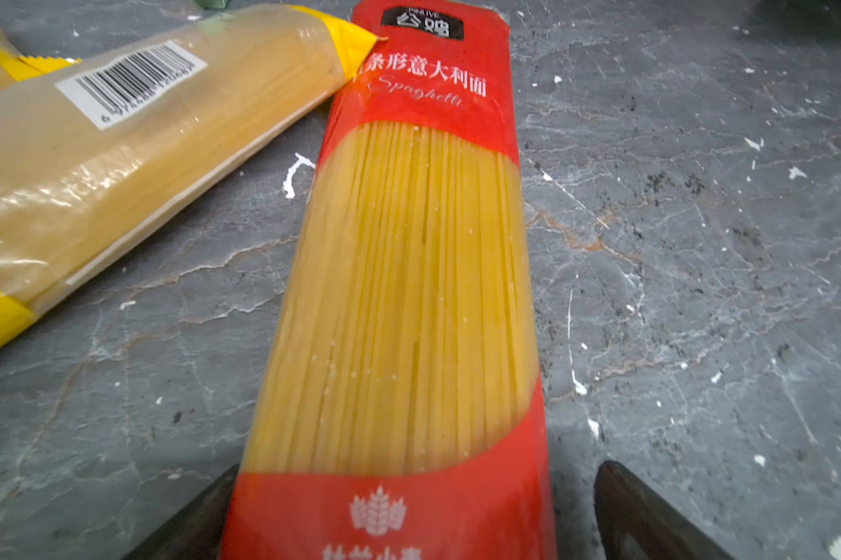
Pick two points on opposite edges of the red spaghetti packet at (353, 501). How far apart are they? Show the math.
Physical size ≈ 7.2 cm
Opposite edges: (232, 501), (550, 501)
Size in pixels = 550 − 232 = 318 px
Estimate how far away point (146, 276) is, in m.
0.125
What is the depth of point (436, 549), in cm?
7.1
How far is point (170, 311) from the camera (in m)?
0.120
